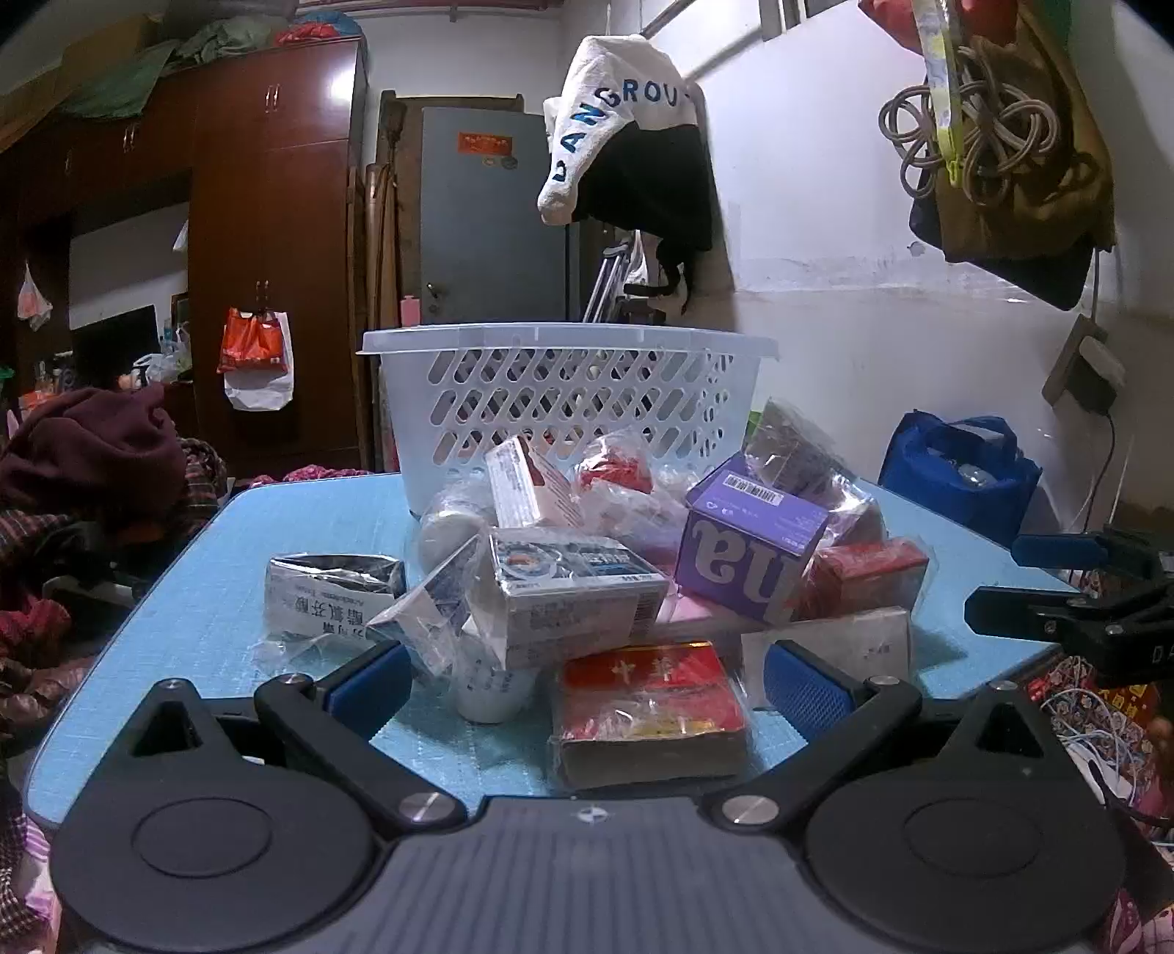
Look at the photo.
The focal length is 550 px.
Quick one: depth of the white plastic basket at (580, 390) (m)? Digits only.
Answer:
0.344
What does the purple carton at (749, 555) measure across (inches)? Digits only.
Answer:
2.0
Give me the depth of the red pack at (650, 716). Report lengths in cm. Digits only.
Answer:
16.2
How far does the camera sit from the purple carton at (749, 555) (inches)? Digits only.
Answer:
7.9
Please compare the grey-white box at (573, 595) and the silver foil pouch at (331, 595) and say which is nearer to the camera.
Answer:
grey-white box
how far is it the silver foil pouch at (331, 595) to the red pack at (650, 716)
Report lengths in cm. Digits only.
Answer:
13.3
